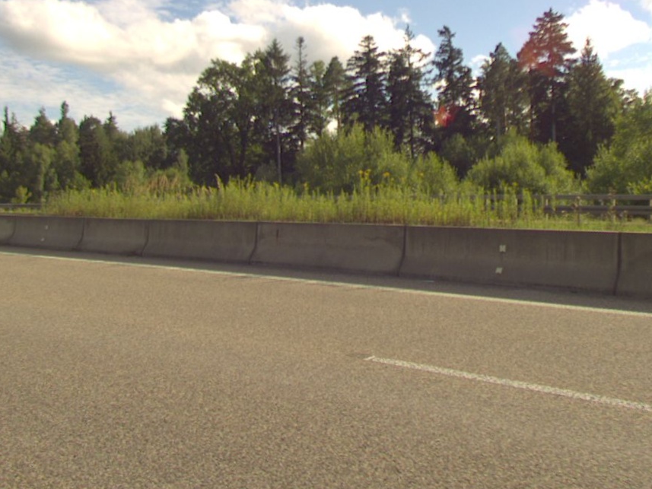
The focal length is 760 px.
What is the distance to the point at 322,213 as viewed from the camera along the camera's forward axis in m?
14.8

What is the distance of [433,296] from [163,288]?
4.07 m

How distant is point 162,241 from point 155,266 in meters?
1.71

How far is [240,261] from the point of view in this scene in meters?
14.7

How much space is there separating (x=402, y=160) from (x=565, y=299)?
33025 mm

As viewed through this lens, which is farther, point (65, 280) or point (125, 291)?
point (65, 280)

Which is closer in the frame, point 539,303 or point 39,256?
point 539,303

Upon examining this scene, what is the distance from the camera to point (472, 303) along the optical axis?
9785 mm

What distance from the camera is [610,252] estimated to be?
1018cm

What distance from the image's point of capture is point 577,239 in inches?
412

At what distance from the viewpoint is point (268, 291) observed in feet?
36.5

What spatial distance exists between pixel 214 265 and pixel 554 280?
23.1 feet

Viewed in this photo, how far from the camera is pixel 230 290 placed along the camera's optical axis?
11.3 m

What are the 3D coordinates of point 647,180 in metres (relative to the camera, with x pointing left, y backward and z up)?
(-16.14, -37.93, 3.14)

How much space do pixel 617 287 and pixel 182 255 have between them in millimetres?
9006

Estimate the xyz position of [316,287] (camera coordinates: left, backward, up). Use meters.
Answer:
(0.15, -11.40, -0.62)

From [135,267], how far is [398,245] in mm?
5597

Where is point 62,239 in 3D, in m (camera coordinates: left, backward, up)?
(6.64, -19.23, 0.13)

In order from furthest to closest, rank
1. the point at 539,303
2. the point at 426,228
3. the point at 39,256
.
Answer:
the point at 39,256, the point at 426,228, the point at 539,303

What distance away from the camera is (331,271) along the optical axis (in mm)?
13200

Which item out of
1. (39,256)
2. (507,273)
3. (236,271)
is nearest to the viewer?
(507,273)

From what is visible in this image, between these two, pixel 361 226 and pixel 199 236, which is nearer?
pixel 361 226

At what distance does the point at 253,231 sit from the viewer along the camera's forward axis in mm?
14754
